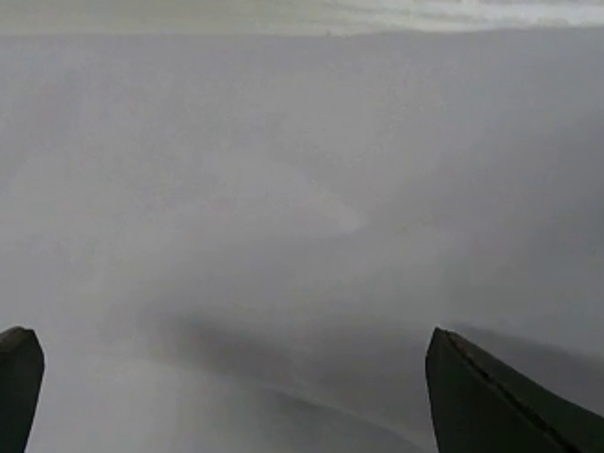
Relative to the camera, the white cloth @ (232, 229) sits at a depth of 20 cm.
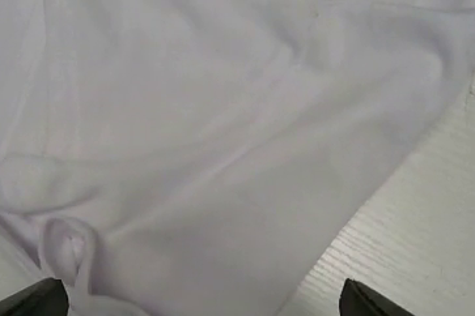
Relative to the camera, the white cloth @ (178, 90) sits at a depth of 25 cm.
